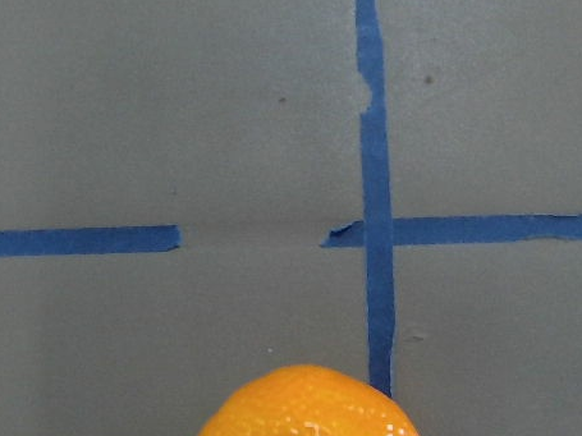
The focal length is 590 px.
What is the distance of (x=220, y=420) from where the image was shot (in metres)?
0.16

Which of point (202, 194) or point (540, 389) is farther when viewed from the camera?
point (202, 194)

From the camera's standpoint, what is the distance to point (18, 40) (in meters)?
0.24

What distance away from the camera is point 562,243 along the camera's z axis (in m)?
0.21

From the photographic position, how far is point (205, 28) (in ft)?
0.78

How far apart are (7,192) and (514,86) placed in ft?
0.64

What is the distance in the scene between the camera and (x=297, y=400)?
0.512 ft

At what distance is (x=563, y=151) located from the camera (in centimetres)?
21.5

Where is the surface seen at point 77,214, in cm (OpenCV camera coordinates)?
(-8.1, -0.1, 22.4)

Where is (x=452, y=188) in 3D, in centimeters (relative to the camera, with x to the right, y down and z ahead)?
(5.8, -1.1, 21.5)

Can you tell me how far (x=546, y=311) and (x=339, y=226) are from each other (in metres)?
0.08

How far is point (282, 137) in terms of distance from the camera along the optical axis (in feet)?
0.73

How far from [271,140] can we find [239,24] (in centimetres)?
5.0

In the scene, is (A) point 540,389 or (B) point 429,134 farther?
(B) point 429,134

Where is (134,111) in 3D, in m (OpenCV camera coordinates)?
(-0.061, -0.041, 0.231)

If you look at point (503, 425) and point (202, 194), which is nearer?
point (503, 425)

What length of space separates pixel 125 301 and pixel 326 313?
7.4 centimetres

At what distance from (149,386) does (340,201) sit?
9.6cm

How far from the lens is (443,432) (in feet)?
0.65

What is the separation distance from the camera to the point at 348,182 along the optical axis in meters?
0.22

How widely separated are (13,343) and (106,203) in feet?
0.20
